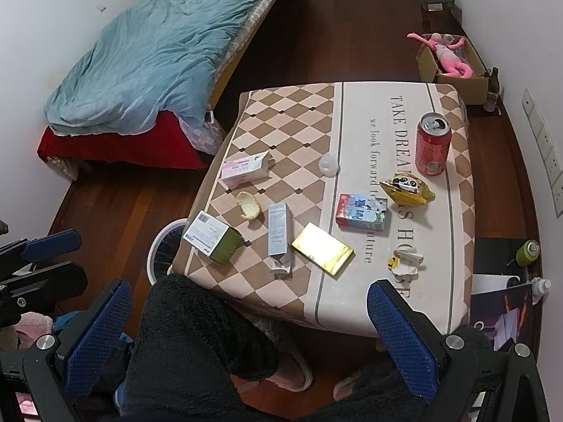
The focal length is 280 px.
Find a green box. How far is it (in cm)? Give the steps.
Position in the image: (212, 239)
Opposite edges: (193, 222), (234, 252)
Apparent size = √((234 - 193)² + (252 - 222)²) = 51 px
Actual size ≈ 11.8 cm
Distance = focal length · actual size / apparent size = 280 · 11.8 / 51 = 64.8 cm
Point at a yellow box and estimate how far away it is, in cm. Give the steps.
Position in the image: (323, 249)
Opposite edges: (312, 262), (332, 236)
Apparent size = √((332 - 312)² + (262 - 236)²) = 33 px
Actual size ≈ 6.7 cm
Distance = focal length · actual size / apparent size = 280 · 6.7 / 33 = 56.8 cm
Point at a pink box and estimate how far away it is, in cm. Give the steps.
Position in the image: (245, 168)
Opposite edges: (220, 177), (269, 165)
Apparent size = √((269 - 220)² + (177 - 165)²) = 50 px
Actual size ≈ 12.9 cm
Distance = focal length · actual size / apparent size = 280 · 12.9 / 50 = 72.2 cm
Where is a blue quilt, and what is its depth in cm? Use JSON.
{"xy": [161, 47], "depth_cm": 114.1}
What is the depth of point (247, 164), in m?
0.714
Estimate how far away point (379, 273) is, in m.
0.478
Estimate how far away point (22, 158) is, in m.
1.501
